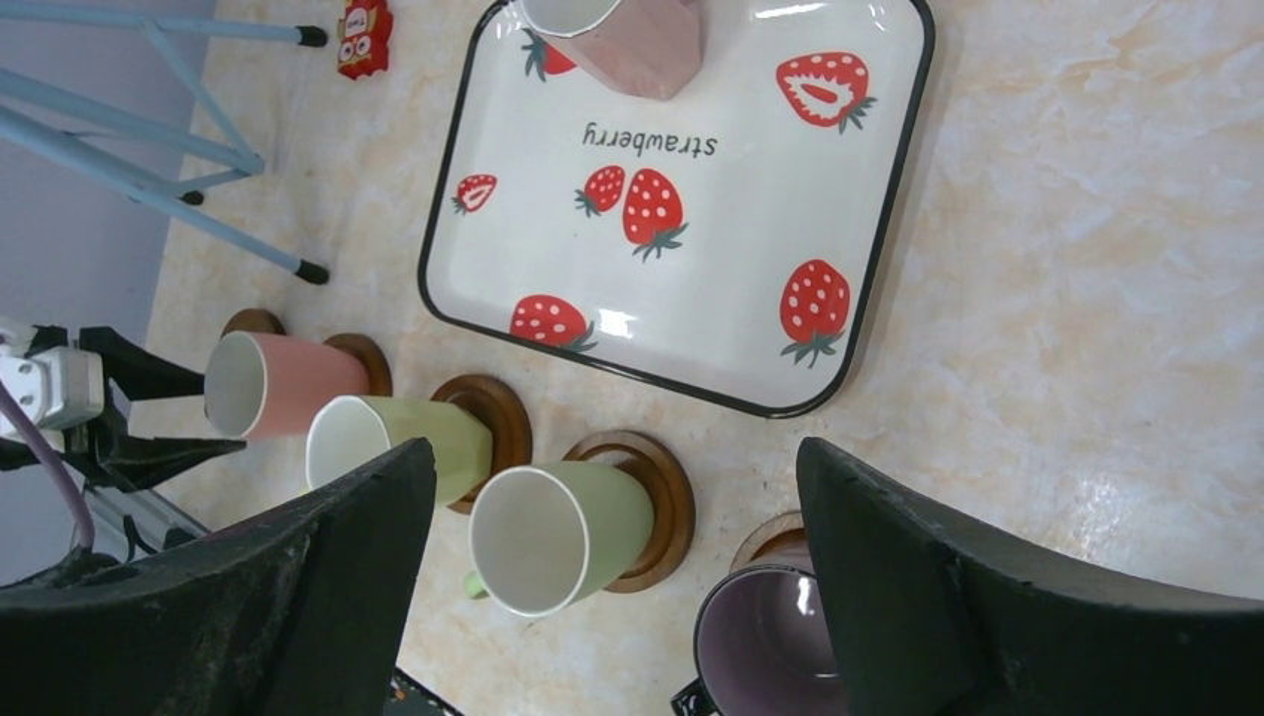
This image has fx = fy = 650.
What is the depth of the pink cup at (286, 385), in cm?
51.5
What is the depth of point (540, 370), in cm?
49.2
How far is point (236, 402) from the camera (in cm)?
50.7
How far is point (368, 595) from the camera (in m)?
0.11
